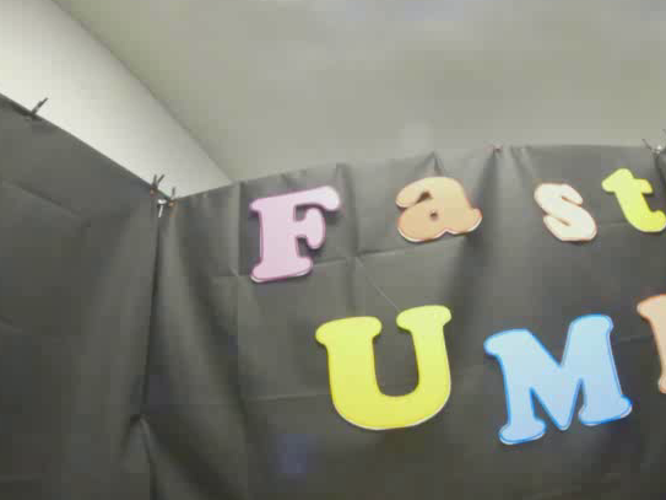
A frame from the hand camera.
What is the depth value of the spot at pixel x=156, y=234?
~128 cm
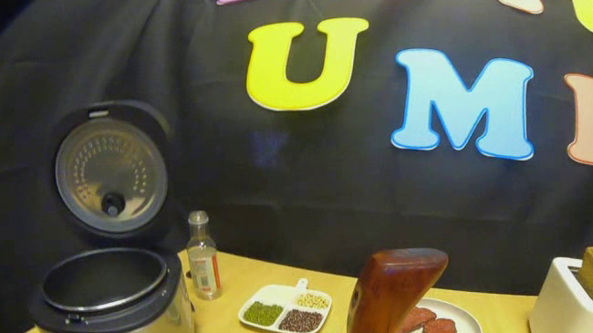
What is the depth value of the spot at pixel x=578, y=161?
~52 cm
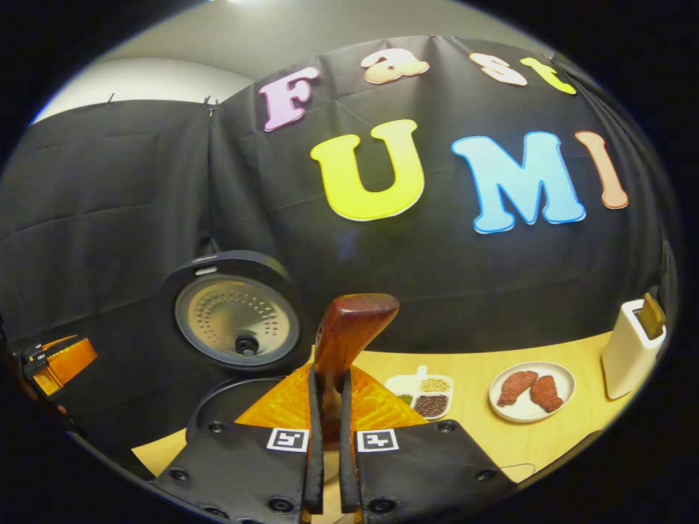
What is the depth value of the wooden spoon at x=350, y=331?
~9 cm
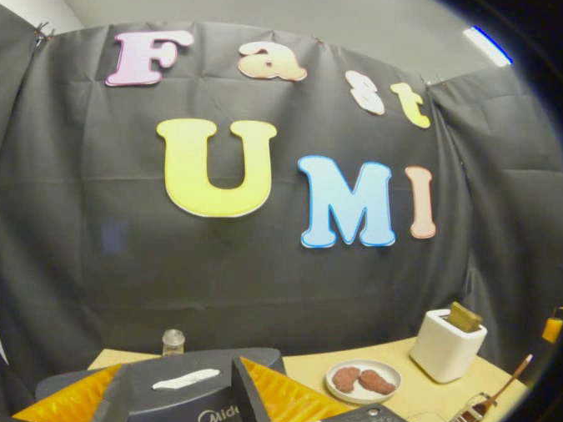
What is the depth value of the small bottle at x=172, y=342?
~42 cm
